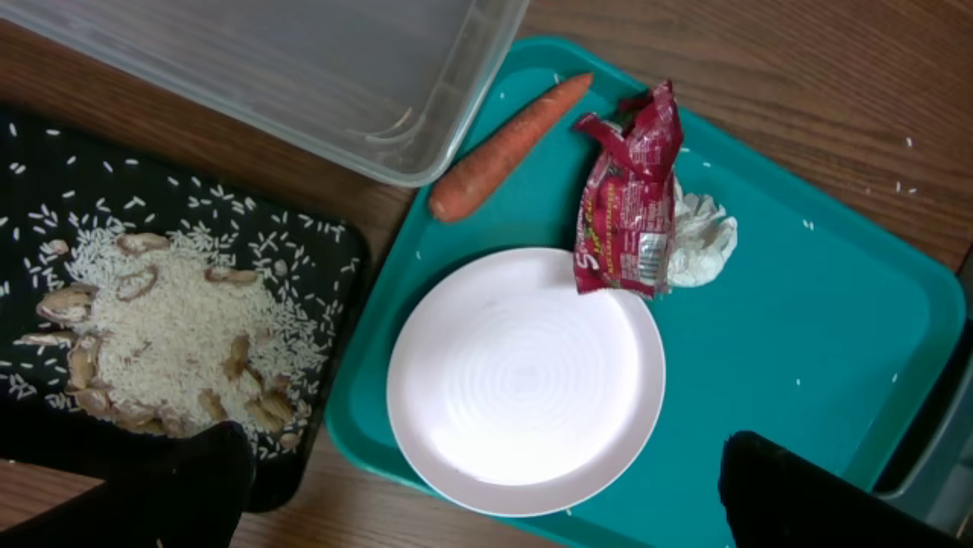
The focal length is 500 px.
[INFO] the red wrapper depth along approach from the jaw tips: 8.6 inches.
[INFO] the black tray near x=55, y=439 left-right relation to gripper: Left.
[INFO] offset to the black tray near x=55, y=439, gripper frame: 10.3 inches to the left, then 5.8 inches down, then 5.9 inches forward.
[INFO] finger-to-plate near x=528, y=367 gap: 9.6 inches.
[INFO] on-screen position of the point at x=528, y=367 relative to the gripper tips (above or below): Above.
